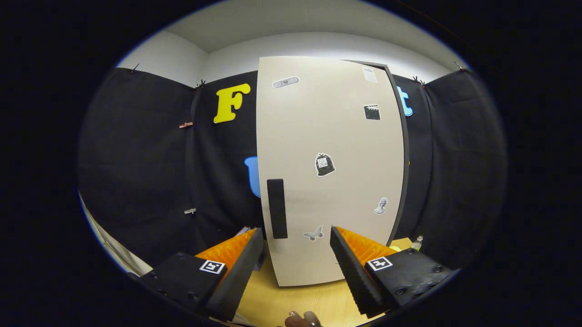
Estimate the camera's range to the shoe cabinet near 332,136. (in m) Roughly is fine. ~0.30 m
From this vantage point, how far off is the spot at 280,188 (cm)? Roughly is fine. ~31 cm
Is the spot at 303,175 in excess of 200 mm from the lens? yes
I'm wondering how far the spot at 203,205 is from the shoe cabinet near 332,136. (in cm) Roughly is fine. ~97 cm
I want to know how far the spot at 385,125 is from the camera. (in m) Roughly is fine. ~0.30 m
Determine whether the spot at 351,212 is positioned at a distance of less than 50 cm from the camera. yes
